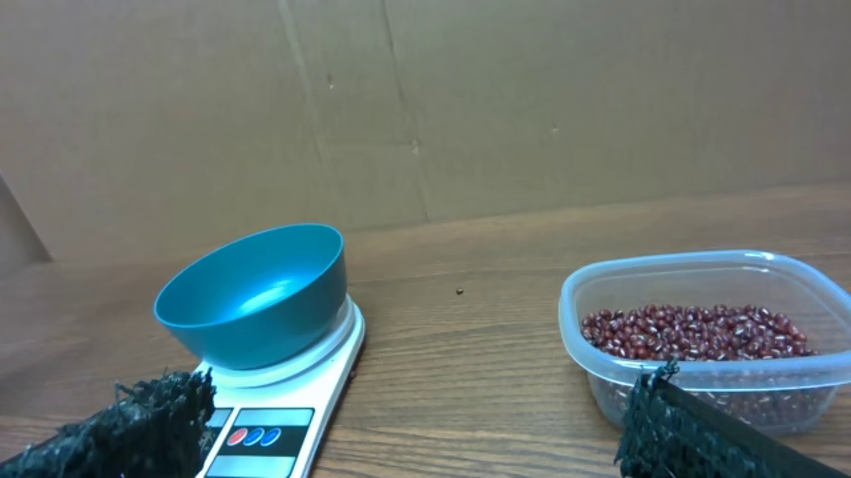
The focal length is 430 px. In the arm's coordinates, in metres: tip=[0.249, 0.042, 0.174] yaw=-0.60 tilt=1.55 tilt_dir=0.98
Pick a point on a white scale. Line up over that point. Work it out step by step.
White scale: pixel (275, 400)
Spot straight below the gripper: below the image
Gap right in the image ≈ -0.154 m
Gap up in the image ≈ 0.179 m
Image right, in the arm's axes = (cos(yaw), sin(yaw)) = (cos(-0.60), sin(-0.60)) = (0.825, -0.565)
Image up, in the arm's axes = (-sin(yaw), cos(yaw)) = (0.565, 0.825)
Move = gap right * image right + gap up * image up = -0.154 * (0.825, -0.565) + 0.179 * (0.565, 0.825) = (-0.026, 0.235) m
Target = tip + move = (0.249, 0.042) + (-0.026, 0.235) = (0.223, 0.277) m
Length of the move = sqrt((-0.026)^2 + 0.235^2) = 0.236 m
Lined up before moving (within 0.02 m)? 0.236 >= 0.02, so no
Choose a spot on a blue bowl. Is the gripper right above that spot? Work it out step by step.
Blue bowl: pixel (287, 276)
Spot straight below the gripper: below the image
Gap right in the image ≈ -0.175 m
Gap up in the image ≈ 0.321 m
Image right, in the arm's axes = (cos(yaw), sin(yaw)) = (cos(-0.60), sin(-0.60)) = (0.825, -0.565)
Image up, in the arm's axes = (-sin(yaw), cos(yaw)) = (0.565, 0.825)
Move = gap right * image right + gap up * image up = -0.175 * (0.825, -0.565) + 0.321 * (0.565, 0.825) = (0.037, 0.364) m
Target = tip + move = (0.249, 0.042) + (0.037, 0.364) = (0.286, 0.406) m
Length of the move = sqrt(0.037^2 + 0.364^2) = 0.366 m
Lined up (within 0.02 m)? 0.366 >= 0.02, so no
